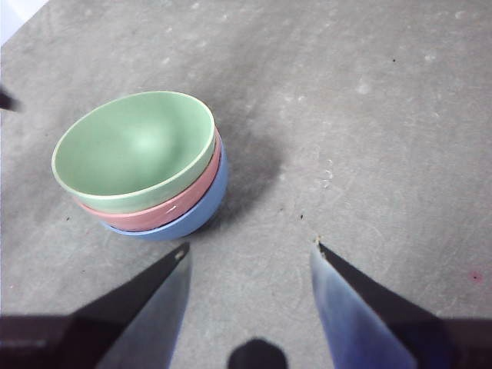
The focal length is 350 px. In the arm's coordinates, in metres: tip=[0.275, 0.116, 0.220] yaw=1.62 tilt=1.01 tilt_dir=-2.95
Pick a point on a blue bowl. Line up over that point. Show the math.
Blue bowl: at (202, 211)
Spot straight below the gripper: (303, 352)
Error right in the picture ~ -0.080 m
Error up in the picture ~ 0.111 m
Picture right, in the arm's axes = (cos(yaw), sin(yaw)) = (cos(1.62), sin(1.62)) = (-0.049, 0.999)
Picture up, in the arm's axes = (-sin(yaw), cos(yaw)) = (-0.999, -0.049)
Move = error right * picture right + error up * picture up = -0.080 * (-0.049, 0.999) + 0.111 * (-0.999, -0.049) = (-0.107, -0.085) m
Goal = tip + move = (0.275, 0.116) + (-0.107, -0.085) = (0.168, 0.031) m
Length of the move = sqrt((-0.107)**2 + (-0.085)**2) = 0.137 m
Lined up to begin with (within 0.02 m)? 0.137 >= 0.02, so no
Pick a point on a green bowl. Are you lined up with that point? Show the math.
Green bowl: at (142, 146)
Spot straight below the gripper: (303, 352)
Error right in the picture ~ -0.161 m
Error up in the picture ~ 0.209 m
Picture right, in the arm's axes = (cos(yaw), sin(yaw)) = (cos(1.62), sin(1.62)) = (-0.049, 0.999)
Picture up, in the arm's axes = (-sin(yaw), cos(yaw)) = (-0.999, -0.049)
Move = error right * picture right + error up * picture up = -0.161 * (-0.049, 0.999) + 0.209 * (-0.999, -0.049) = (-0.201, -0.171) m
Goal = tip + move = (0.275, 0.116) + (-0.201, -0.171) = (0.074, -0.055) m
Length of the move = sqrt((-0.201)**2 + (-0.171)**2) = 0.264 m
Lined up (within 0.02 m)? 0.264 >= 0.02, so no
